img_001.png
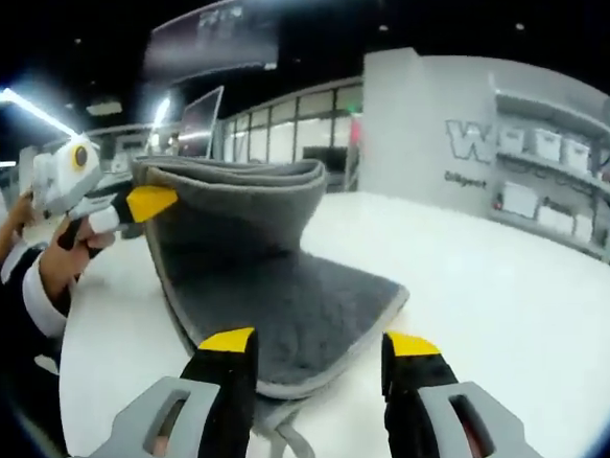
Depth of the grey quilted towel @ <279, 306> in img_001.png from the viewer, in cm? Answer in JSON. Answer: {"estimate_cm": 17.7}
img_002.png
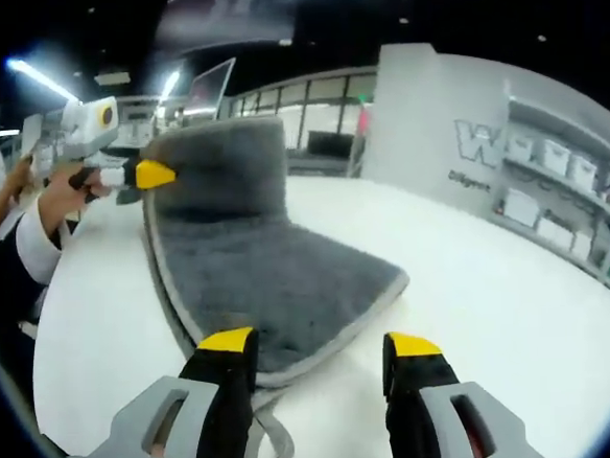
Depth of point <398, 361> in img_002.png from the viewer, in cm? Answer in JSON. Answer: {"estimate_cm": 7.3}
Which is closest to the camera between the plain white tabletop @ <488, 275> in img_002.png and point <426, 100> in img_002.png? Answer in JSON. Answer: {"estimate": "plain white tabletop @ <488, 275> in img_002.png"}
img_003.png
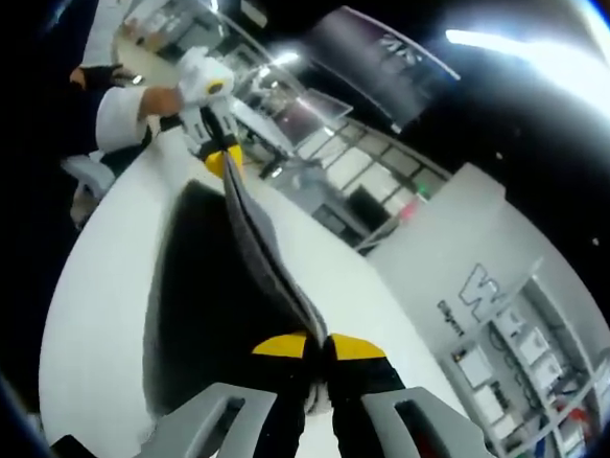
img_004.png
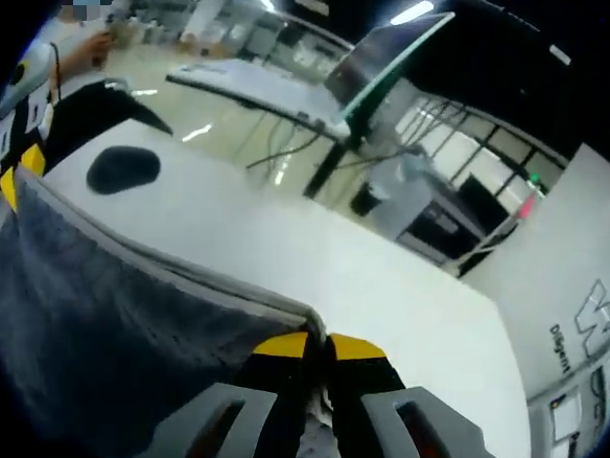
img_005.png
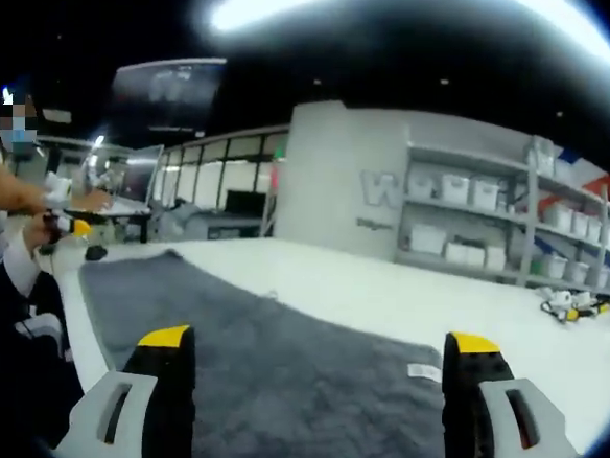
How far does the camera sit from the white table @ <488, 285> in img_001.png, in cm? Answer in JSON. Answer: {"estimate_cm": 24.3}
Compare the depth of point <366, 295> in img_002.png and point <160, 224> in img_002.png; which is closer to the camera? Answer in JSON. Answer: {"estimate": "point <366, 295> in img_002.png"}
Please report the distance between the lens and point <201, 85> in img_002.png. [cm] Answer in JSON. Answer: {"estimate_cm": 60.8}
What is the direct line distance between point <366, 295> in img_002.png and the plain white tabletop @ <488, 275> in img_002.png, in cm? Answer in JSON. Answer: {"estimate_cm": 27.2}
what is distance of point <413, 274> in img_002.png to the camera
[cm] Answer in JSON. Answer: {"estimate_cm": 25.4}
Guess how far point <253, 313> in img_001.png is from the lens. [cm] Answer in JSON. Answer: {"estimate_cm": 16.5}
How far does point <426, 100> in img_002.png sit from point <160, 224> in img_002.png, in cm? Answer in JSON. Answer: {"estimate_cm": 305.8}
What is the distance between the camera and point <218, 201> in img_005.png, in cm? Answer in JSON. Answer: {"estimate_cm": 437.5}
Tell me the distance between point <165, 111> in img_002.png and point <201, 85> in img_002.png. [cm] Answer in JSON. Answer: {"estimate_cm": 481.7}
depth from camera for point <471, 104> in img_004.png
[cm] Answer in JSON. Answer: {"estimate_cm": 284.9}
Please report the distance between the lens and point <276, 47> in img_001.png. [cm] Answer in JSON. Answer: {"estimate_cm": 48.2}
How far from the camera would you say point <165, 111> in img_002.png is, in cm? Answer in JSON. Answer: {"estimate_cm": 382.6}
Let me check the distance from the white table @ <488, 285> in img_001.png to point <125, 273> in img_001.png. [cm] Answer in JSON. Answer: {"estimate_cm": 53.5}
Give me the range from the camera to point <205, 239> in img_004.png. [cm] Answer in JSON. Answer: {"estimate_cm": 20.7}
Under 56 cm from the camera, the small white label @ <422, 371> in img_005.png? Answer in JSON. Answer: {"estimate": true}
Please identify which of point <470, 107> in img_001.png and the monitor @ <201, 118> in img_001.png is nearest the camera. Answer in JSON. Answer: {"estimate": "monitor @ <201, 118> in img_001.png"}
